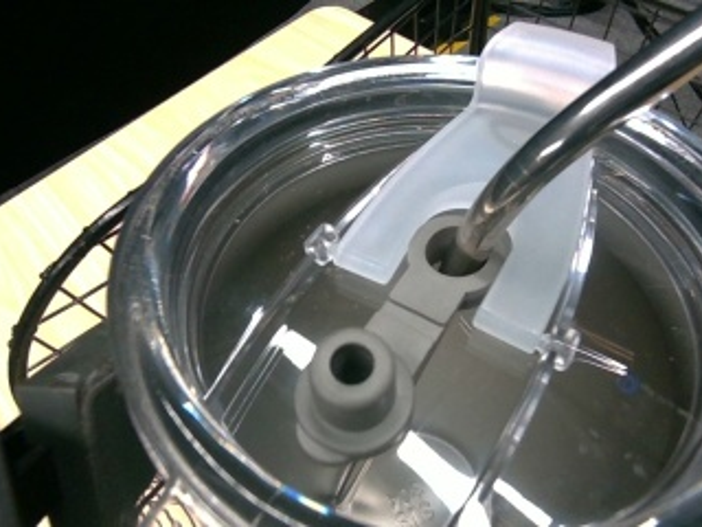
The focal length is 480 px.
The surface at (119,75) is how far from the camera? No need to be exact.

Somewhere near 98cm.

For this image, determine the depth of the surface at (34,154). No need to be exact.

About 106cm.

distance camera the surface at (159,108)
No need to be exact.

About 38cm.

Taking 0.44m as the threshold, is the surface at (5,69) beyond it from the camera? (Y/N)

Y

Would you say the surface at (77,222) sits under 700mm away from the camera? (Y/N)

Y

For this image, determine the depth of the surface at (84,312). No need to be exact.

About 29cm from the camera.

